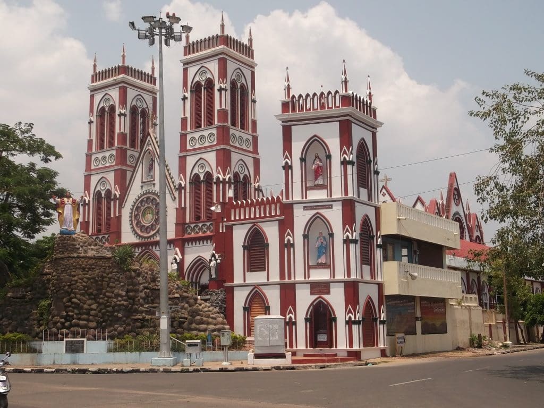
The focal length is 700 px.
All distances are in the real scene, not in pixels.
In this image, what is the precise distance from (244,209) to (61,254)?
1026 centimetres

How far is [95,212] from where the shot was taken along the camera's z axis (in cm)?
5409

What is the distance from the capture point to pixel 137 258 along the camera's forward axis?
33.4 metres

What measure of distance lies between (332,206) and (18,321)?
15.4 meters

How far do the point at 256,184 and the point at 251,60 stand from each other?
30.5 feet

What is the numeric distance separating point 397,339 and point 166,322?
1434cm

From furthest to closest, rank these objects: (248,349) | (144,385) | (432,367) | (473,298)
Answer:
(473,298)
(248,349)
(432,367)
(144,385)

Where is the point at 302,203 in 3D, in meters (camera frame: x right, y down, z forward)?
(1.53, -0.01, 34.88)

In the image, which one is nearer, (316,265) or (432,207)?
(316,265)

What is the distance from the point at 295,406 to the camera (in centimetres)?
1392

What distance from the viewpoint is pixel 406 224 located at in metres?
37.0

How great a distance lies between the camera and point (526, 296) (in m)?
50.3

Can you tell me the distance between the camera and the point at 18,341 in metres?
28.5

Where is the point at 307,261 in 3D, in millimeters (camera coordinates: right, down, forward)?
(1770, 2845, 34469)

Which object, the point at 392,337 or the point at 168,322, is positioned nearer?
the point at 168,322

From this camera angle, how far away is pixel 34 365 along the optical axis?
2755cm

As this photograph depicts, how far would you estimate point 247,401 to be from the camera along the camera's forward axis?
48.3 feet

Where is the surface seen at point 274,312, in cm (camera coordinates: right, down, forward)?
(12, 546, 3509)

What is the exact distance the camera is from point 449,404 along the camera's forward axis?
1405cm

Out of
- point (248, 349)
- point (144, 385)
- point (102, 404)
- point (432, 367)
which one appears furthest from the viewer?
point (248, 349)

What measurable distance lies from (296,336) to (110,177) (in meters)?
25.3

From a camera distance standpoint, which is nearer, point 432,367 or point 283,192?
point 432,367

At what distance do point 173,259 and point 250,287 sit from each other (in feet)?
38.9
